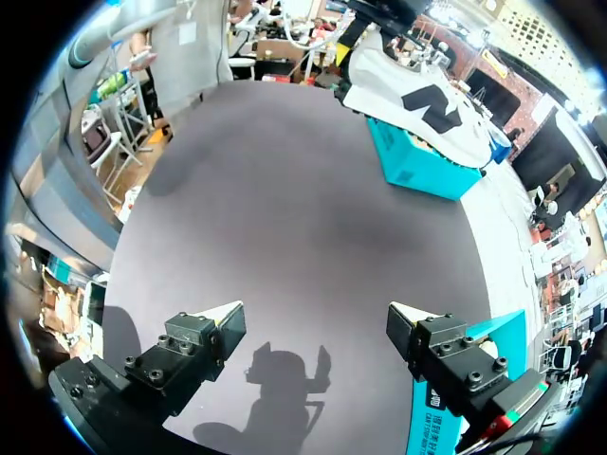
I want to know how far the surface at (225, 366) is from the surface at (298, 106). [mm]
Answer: 779
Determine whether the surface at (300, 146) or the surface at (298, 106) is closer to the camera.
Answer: surface at (300, 146)
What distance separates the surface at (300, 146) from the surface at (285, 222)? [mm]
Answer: 246
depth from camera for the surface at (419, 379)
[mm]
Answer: 60
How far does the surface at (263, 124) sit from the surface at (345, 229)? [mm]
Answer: 411
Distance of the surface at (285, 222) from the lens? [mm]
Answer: 389
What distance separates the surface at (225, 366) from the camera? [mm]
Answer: 244
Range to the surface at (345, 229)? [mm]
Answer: 411
